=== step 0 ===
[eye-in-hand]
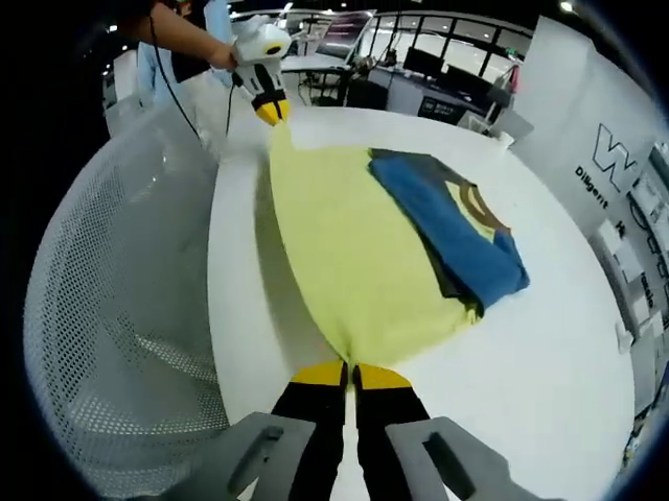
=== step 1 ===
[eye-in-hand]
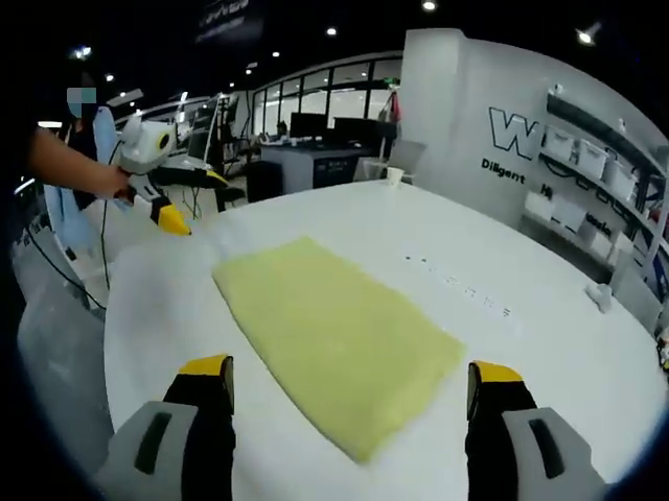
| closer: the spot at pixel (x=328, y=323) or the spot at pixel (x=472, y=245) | spot at pixel (x=328, y=323) |
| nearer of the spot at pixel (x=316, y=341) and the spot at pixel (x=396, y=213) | spot at pixel (x=316, y=341) |
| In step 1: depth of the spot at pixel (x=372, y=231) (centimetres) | 53 |
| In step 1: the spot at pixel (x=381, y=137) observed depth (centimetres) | 228 |
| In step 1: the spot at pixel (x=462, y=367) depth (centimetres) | 24 |
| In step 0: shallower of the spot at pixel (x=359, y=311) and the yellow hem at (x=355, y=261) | spot at pixel (x=359, y=311) |
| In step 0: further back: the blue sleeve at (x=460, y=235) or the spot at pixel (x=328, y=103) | spot at pixel (x=328, y=103) |
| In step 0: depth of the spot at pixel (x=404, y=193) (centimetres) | 32 |
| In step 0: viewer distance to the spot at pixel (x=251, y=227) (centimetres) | 25 |
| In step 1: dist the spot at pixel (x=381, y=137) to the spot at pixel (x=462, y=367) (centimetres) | 259 |
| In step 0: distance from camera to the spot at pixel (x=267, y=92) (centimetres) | 26 |
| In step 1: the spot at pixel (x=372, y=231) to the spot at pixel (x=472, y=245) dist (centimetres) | 28 |
